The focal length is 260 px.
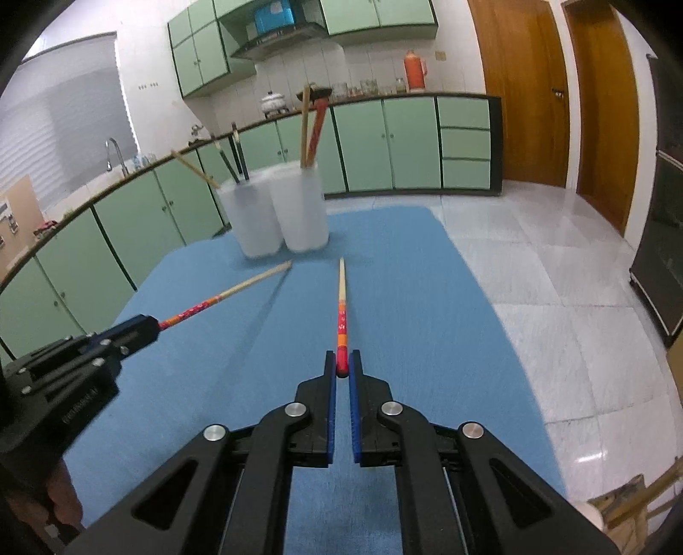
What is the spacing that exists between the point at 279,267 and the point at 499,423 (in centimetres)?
31.2

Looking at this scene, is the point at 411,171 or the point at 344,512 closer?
the point at 344,512

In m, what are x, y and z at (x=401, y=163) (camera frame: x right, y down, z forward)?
(0.434, -0.916, 1.692)

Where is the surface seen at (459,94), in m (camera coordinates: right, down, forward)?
(0.775, -1.285, 1.229)

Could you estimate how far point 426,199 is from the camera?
1.744 m

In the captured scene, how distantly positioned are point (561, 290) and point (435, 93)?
1.407 m

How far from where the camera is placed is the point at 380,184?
1.852 meters

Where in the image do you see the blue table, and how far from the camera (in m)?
[406, 278], 0.294 m

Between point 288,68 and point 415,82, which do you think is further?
point 288,68

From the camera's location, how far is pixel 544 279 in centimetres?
90.8

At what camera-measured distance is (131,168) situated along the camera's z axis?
4.584ft

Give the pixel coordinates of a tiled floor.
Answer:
(555,265)

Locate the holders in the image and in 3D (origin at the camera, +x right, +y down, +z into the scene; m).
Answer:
[282,214], at (-0.082, -0.106, 0.347)

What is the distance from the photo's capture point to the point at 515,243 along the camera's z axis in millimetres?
1144

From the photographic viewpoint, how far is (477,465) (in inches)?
1.86

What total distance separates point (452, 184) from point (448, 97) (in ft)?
2.137

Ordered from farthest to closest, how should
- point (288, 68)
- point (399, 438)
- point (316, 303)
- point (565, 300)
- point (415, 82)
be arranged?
1. point (288, 68)
2. point (415, 82)
3. point (565, 300)
4. point (316, 303)
5. point (399, 438)

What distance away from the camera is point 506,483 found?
0.042 meters

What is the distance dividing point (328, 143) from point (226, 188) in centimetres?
169.6

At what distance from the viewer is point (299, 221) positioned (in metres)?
0.352
